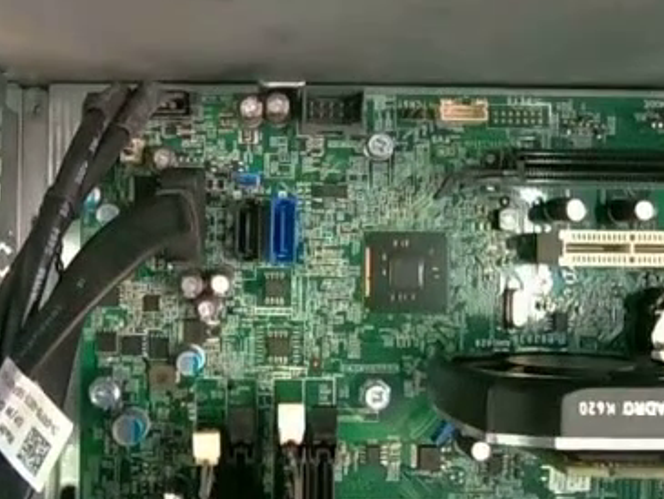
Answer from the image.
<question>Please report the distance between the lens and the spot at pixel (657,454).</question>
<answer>130 mm</answer>
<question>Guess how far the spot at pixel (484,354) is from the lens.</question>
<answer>193 mm</answer>
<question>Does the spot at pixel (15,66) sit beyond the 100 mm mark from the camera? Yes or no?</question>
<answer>Yes</answer>
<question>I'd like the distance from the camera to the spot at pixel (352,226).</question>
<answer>193 mm</answer>
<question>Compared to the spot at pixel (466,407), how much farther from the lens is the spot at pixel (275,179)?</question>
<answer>52 mm</answer>
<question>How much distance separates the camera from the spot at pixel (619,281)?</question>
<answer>201 mm</answer>
